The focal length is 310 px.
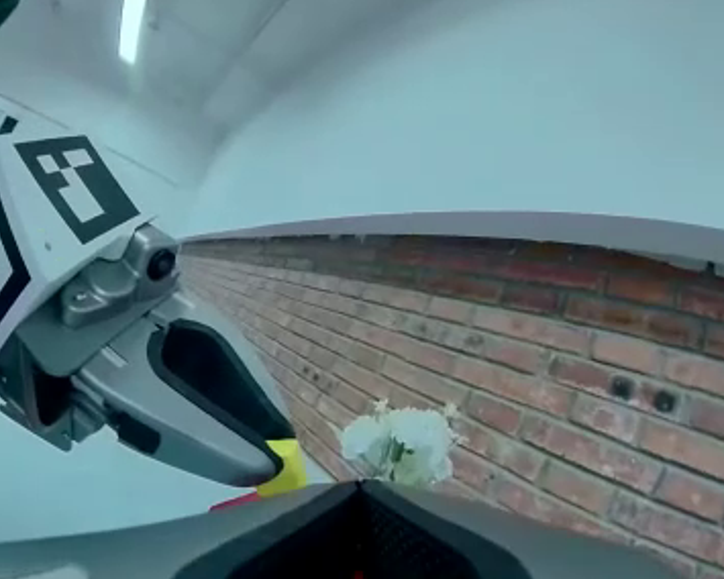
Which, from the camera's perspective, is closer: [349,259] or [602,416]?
[602,416]

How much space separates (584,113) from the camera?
0.50 m

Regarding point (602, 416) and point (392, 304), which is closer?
point (602, 416)

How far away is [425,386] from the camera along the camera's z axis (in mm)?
660

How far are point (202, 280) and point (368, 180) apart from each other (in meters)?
2.07

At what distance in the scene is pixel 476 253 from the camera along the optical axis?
0.71 meters

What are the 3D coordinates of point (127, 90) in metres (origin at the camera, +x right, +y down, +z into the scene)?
(-3.057, -2.730, 3.235)

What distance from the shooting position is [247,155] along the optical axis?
2.35 m

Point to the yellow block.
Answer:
[292, 465]

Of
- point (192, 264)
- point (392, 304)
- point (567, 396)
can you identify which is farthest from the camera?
point (192, 264)

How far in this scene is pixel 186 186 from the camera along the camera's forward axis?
3.85m

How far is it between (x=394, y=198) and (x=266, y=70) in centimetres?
309.6

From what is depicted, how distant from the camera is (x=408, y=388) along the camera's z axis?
68.9 cm

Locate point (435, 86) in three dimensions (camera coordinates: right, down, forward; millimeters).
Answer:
(229, -658, 910)

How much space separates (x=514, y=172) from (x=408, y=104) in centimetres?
56.9

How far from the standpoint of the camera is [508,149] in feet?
1.98

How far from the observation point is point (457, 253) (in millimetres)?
755

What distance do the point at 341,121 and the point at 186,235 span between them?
2545mm
